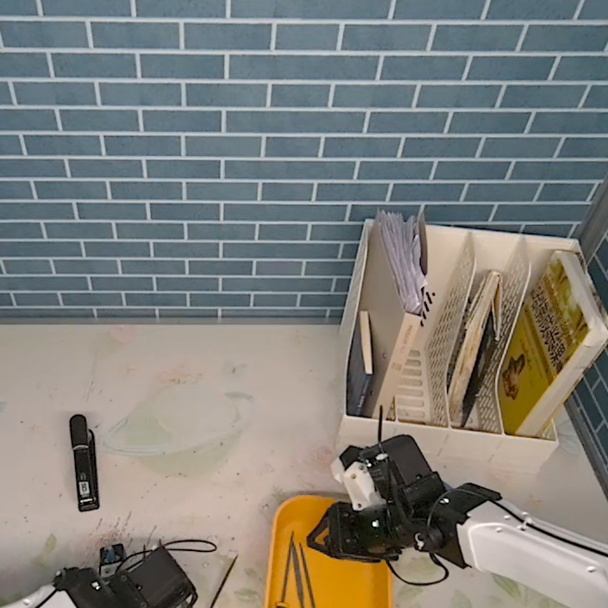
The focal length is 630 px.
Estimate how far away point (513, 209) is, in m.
1.078
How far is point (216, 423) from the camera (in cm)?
108.7
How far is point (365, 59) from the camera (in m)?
0.888
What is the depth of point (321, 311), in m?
1.265
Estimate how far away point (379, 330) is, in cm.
95.7
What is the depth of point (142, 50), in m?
0.877
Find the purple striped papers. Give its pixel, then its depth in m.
(404, 235), 0.936 m
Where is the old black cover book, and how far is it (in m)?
(469, 379), 1.035 m
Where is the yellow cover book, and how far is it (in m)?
(566, 333), 0.901 m
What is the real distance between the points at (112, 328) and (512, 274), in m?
0.712
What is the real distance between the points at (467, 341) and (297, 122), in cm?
41.6
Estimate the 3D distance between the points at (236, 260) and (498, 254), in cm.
43.9
